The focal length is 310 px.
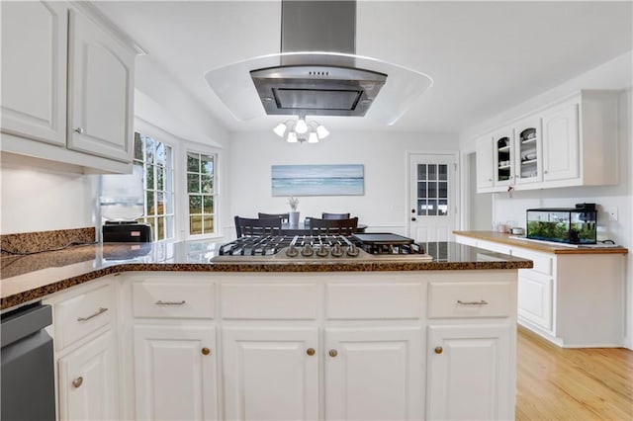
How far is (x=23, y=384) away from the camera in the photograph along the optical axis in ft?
2.96

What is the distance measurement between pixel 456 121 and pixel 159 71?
3.83m

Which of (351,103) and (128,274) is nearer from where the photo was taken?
(128,274)

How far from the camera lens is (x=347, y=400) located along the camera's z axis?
1.32m

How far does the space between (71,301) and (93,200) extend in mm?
1243

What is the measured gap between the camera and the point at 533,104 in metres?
3.57

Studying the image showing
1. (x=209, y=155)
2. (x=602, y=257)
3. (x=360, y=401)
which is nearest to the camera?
(x=360, y=401)

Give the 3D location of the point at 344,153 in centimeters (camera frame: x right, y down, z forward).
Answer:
(46, -93, 514)

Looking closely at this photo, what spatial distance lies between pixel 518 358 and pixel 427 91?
8.54ft

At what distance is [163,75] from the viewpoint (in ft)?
9.18

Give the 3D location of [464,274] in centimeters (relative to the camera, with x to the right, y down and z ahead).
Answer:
(63, 27, 133)

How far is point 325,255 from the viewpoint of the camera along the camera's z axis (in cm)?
142

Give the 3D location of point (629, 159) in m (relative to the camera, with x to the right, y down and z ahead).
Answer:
(2.54, -0.41, 2.54)

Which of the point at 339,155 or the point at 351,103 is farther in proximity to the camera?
the point at 339,155

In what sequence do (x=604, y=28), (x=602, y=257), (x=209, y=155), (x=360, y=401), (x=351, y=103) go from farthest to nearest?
(x=209, y=155) → (x=602, y=257) → (x=604, y=28) → (x=351, y=103) → (x=360, y=401)

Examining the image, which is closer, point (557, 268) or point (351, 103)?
point (351, 103)

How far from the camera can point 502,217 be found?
413cm

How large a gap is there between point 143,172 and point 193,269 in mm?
2440

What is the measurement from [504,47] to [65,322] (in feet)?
10.3

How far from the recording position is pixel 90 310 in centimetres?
119

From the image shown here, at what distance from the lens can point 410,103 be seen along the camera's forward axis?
165cm

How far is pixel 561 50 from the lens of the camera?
2.46m

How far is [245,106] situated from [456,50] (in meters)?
1.82
